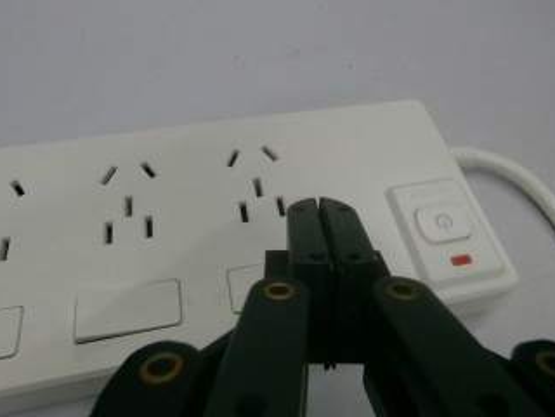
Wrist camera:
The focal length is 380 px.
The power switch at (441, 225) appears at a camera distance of 5.0 inches.
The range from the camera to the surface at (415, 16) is 9.2 inches.
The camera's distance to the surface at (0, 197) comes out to 4.9 inches.
